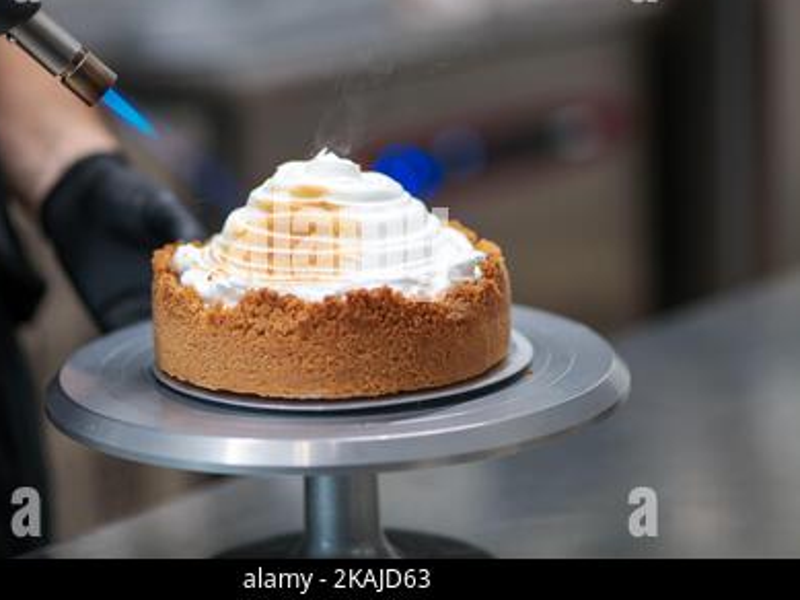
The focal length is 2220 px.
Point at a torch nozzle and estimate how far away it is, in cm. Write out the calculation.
Position in the image: (64, 58)
Opposite edges: (23, 23), (107, 91)
Size in the image = √((107 - 23)² + (91 - 23)²) = 108 px
Physical size ≈ 5.8 cm
Depth = focal length · physical size / size in the image = 2220 · 5.8 / 108 = 119.2 cm
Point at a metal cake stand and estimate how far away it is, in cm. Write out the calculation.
Position in the image: (340, 436)
Opposite edges: (64, 432), (628, 391)
Size in the image = √((628 - 64)² + (432 - 391)²) = 565 px
Physical size ≈ 29.1 cm
Depth = focal length · physical size / size in the image = 2220 · 29.1 / 565 = 114.3 cm
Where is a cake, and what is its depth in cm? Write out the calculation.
Position in the image: (330, 294)
Opposite edges: (157, 298), (506, 286)
Size in the image = √((506 - 157)² + (298 - 286)²) = 349 px
Physical size ≈ 18.7 cm
Depth = focal length · physical size / size in the image = 2220 · 18.7 / 349 = 119.0 cm
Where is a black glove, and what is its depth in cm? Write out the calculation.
Position in the image: (112, 235)
Opposite edges: (101, 155), (124, 325)
Size in the image = √((124 - 101)² + (325 - 155)²) = 172 px
Physical size ≈ 11.2 cm
Depth = focal length · physical size / size in the image = 2220 · 11.2 / 172 = 144.6 cm
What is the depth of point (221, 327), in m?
1.183
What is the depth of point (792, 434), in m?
1.602
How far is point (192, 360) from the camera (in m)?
1.190
